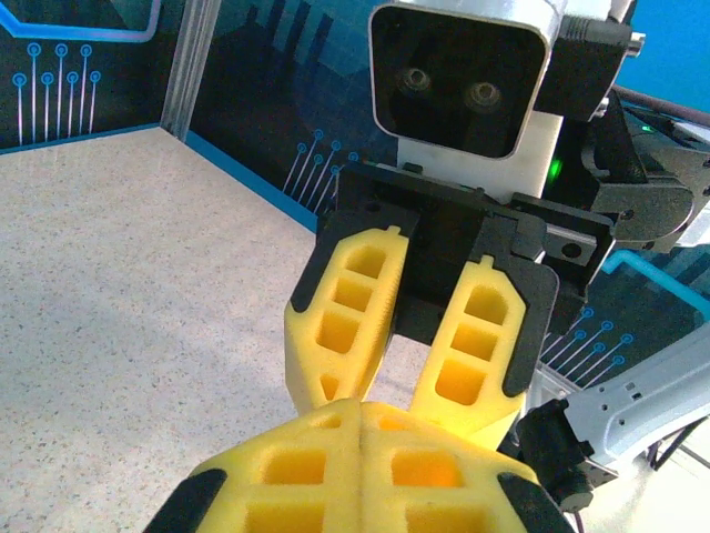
Estimate how far the point at [216, 19] lies from the point at [658, 485] in the physical scene. Measure in cm. A rough figure will do. Format: JSON
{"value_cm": 104}

Find the distance between the point at [196, 482] and the camera. Measure in cm. A rough figure will do. Format: JSON
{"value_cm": 6}

Give me the depth of the point at [216, 19]. Measure in cm. A rough figure will do. Format: JSON
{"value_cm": 74}

Guess how far the point at [211, 371] is from the lens. Measure in cm. A rough figure will do. Format: JSON
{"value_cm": 46}

